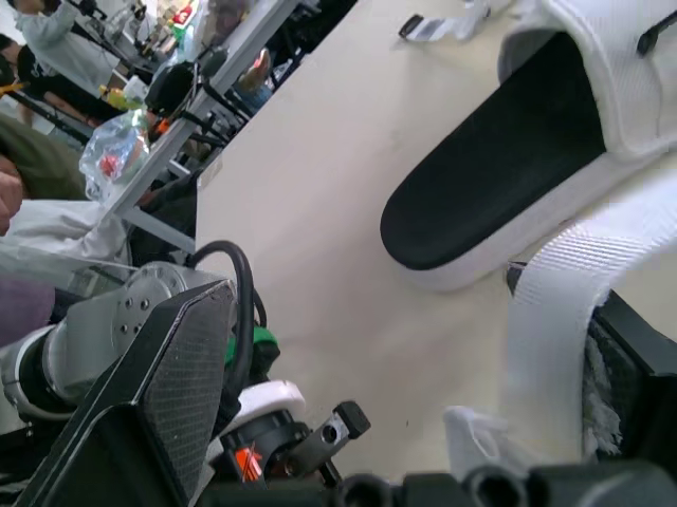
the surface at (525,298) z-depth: 8.9 cm
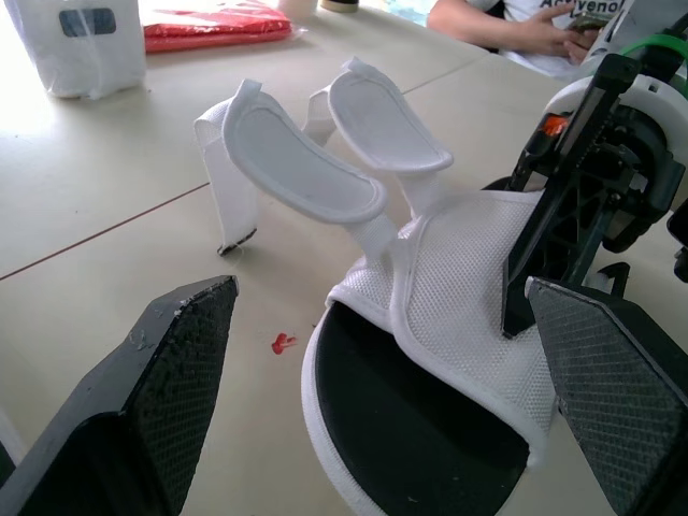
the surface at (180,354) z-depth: 6.8 cm
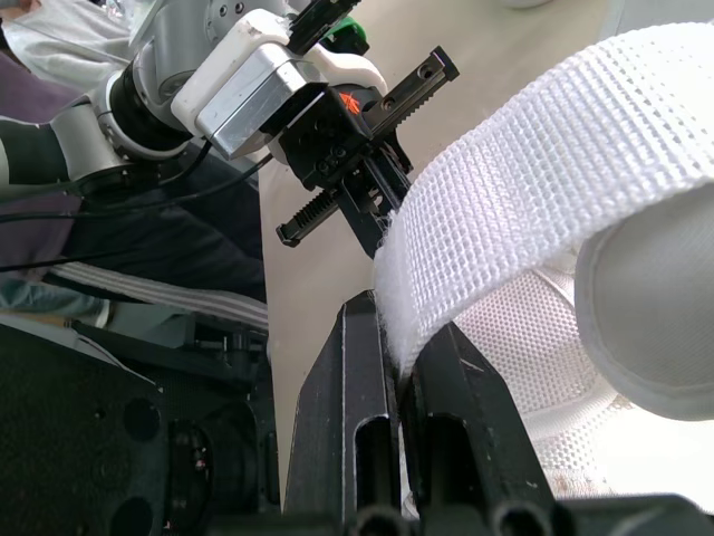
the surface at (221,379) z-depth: 55.4 cm
